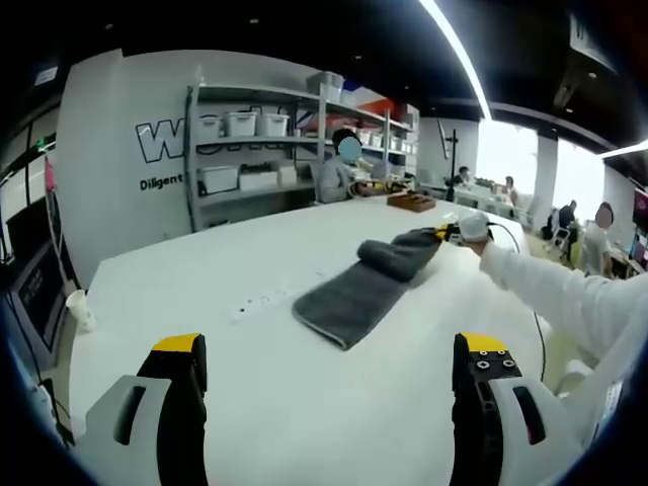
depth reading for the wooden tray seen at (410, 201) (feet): 4.3
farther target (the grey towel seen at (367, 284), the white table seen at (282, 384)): grey towel
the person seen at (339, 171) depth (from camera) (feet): 5.7
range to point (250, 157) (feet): 8.2
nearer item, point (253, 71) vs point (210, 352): point (210, 352)
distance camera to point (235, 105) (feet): 6.7
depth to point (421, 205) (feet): 4.1
